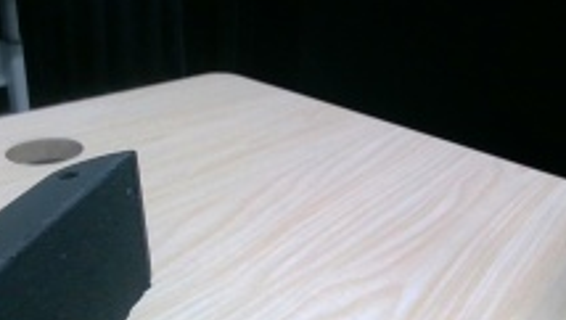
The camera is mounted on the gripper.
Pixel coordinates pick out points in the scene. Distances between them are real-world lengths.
Give me the direct distance from the spot at pixel 56,17 to the spot at pixel 162,234.
=> about 7.5 ft
What distance is the spot at pixel 183,252 from the camera at?
=> about 1.1 ft
Please compare the spot at pixel 146,11 and the spot at pixel 276,189 and say which is nearer to the camera.
=> the spot at pixel 276,189
What is the range offset of the spot at pixel 56,17 behind the spot at pixel 289,67?
=> about 2.0 ft
Please compute the straight-line distance between the spot at pixel 276,189 and the spot at pixel 146,11.
=> about 8.0 ft
Measured from the camera, is the spot at pixel 162,234 farther than the spot at pixel 305,75? True or false?
=> false
